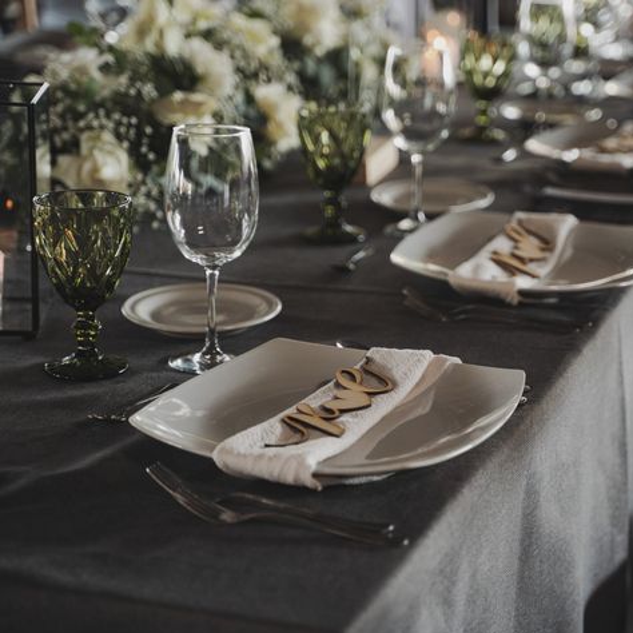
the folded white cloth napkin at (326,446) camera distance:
4.4 ft.
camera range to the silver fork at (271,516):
4.2 ft.
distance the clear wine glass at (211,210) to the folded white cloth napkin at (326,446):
0.9 ft.
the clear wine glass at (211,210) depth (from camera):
5.0 ft.
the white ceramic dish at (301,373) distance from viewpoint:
5.0 ft.
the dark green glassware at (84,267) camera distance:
5.0 ft.
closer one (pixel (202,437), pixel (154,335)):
Pixel (202,437).
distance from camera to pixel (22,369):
5.2 ft.
